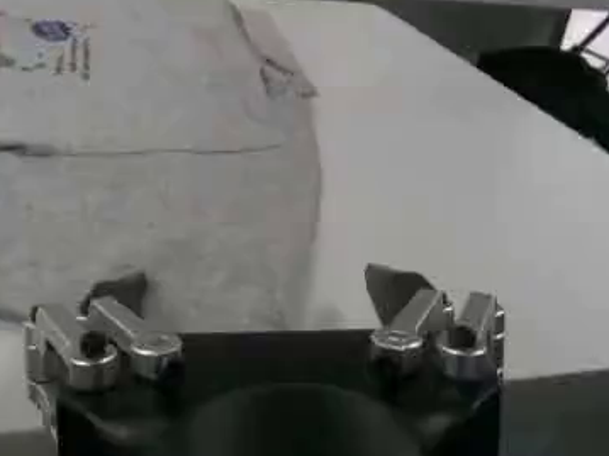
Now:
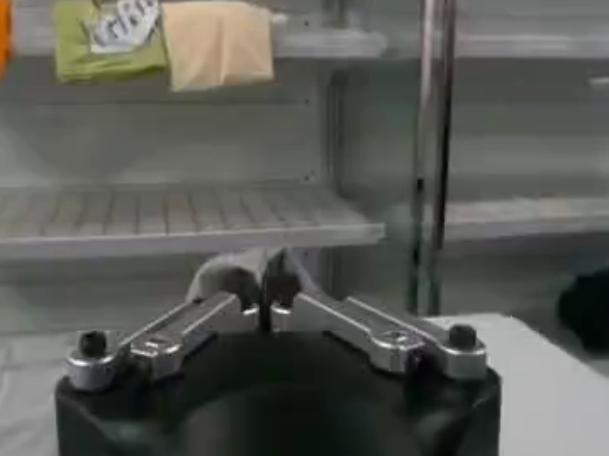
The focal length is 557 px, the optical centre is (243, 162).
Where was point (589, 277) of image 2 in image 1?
[492, 54]
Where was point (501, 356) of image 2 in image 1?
[358, 14]
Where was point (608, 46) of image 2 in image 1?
out of view
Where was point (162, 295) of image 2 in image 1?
hidden
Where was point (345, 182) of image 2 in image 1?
out of view
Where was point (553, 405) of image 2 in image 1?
[378, 33]
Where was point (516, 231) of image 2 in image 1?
out of view
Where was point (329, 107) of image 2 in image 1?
out of view
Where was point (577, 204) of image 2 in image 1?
out of view
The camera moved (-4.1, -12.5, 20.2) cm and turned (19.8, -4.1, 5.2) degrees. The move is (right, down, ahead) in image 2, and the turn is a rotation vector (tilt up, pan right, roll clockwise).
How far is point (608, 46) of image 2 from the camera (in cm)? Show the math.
Match in image 1: out of view, so can't triangulate
Depth ≈ 117.2 cm
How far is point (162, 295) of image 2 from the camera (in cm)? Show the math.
Match in image 1: hidden, so can't triangulate
Depth ≈ 139.5 cm
